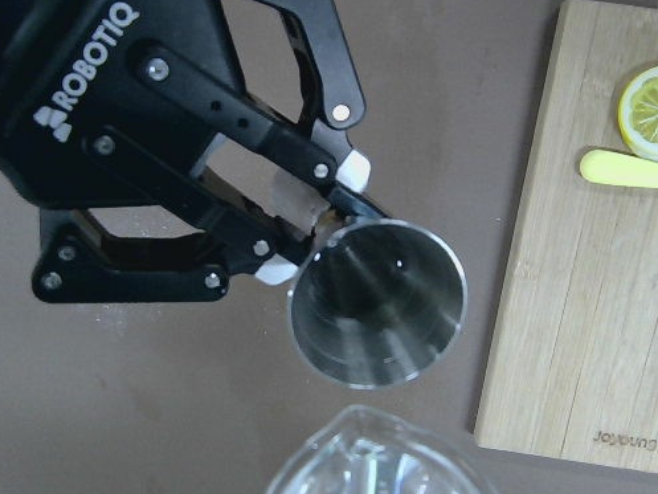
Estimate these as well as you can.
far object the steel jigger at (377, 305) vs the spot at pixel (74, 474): the spot at pixel (74, 474)
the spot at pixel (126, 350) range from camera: 484 mm
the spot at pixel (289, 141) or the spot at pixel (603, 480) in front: the spot at pixel (289, 141)
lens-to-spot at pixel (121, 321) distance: 479 mm
